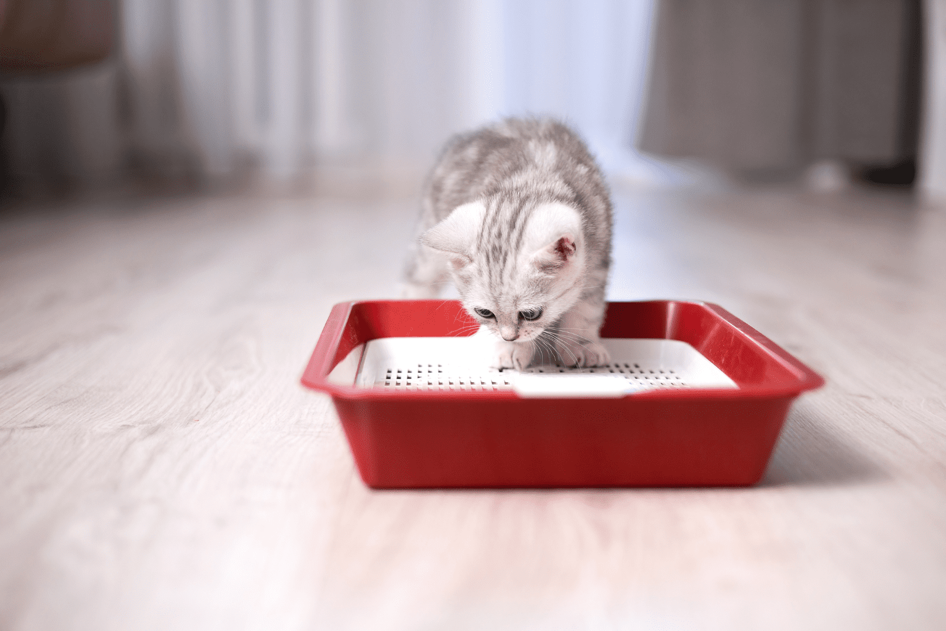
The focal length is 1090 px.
(1) Can you estimate how long the red plastic litter box at (x=559, y=418) is in centimetres? Format: JSON
Solution: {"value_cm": 32.3}
(2) For this photo, is the white sifting insert at (x=528, y=381) or the red plastic litter box at (x=559, y=418) closer to the camera? Format: JSON
Solution: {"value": "red plastic litter box"}
(3) What's the span of the white sifting insert at (x=528, y=381) along its longest direction in centimetres? Format: JSON
Solution: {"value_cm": 31.6}
